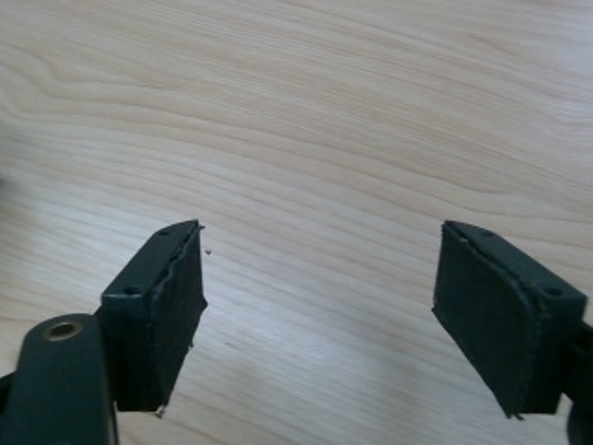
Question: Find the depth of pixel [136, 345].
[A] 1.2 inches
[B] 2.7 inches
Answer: [B]

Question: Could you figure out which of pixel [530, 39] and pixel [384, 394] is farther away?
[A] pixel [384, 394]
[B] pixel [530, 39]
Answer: [B]

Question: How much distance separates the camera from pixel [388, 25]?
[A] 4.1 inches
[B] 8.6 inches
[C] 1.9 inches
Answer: [B]

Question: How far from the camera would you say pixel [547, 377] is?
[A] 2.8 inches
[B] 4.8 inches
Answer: [A]

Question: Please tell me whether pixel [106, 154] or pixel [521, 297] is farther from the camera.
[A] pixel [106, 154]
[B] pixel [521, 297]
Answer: [A]

